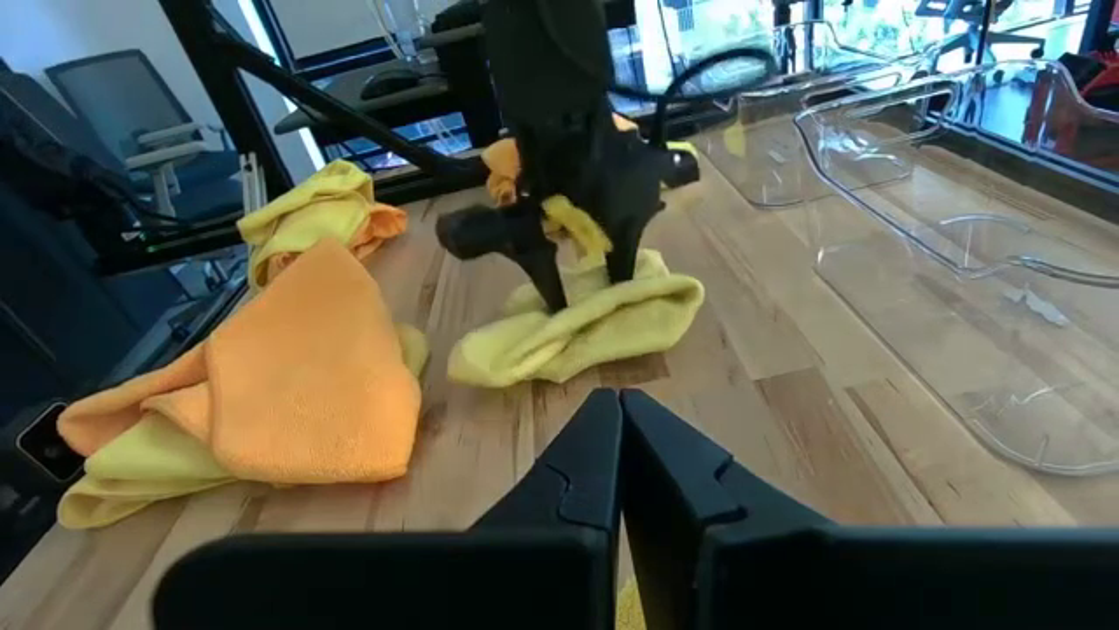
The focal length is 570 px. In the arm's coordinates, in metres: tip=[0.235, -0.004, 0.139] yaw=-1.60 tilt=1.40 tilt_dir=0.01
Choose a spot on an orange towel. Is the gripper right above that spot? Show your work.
Orange towel: at (292, 392)
Going straight down, the gripper lands: below the image
Offset right in the image ≈ -0.206 m
Offset up in the image ≈ 0.187 m
Image right, in the arm's axes = (cos(yaw), sin(yaw)) = (cos(-1.60), sin(-1.60)) = (-0.029, -1.000)
Image up, in the arm's axes = (-sin(yaw), cos(yaw)) = (1.000, -0.029)
Move = offset right · image right + offset up · image up = -0.206 · (-0.029, -1.000) + 0.187 · (1.000, -0.029) = (0.193, 0.201) m
Goal = tip + move = (0.235, -0.004) + (0.193, 0.201) = (0.428, 0.197) m
Length of the move = √(0.193² + 0.201²) = 0.279 m
Lined up (within 0.02 m)? 0.279 ≥ 0.02, so no
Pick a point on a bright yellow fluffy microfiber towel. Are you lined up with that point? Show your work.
Bright yellow fluffy microfiber towel: at (623, 321)
Going straight down, the gripper lands: below the image
Offset right in the image ≈ -0.002 m
Offset up in the image ≈ 0.225 m
Image right, in the arm's axes = (cos(yaw), sin(yaw)) = (cos(-1.60), sin(-1.60)) = (-0.029, -1.000)
Image up, in the arm's axes = (-sin(yaw), cos(yaw)) = (1.000, -0.029)
Move = offset right · image right + offset up · image up = -0.002 · (-0.029, -1.000) + 0.225 · (1.000, -0.029) = (0.225, -0.005) m
Goal = tip + move = (0.235, -0.004) + (0.225, -0.005) = (0.460, -0.009) m
Length of the move = √(0.225² + (-0.005)²) = 0.225 m
Lined up (within 0.02 m)? 0.225 ≥ 0.02, so no
